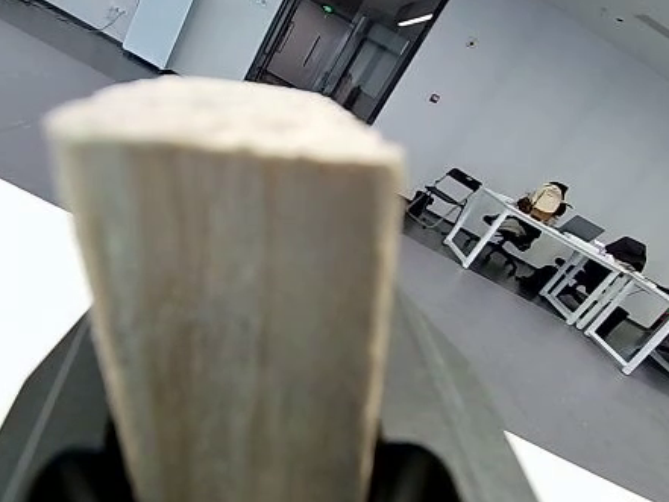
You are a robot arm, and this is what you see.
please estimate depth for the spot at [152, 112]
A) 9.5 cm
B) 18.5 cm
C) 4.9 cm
C)
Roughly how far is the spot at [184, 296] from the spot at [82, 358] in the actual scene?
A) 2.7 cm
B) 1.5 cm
A)
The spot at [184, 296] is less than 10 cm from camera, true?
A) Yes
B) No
A)
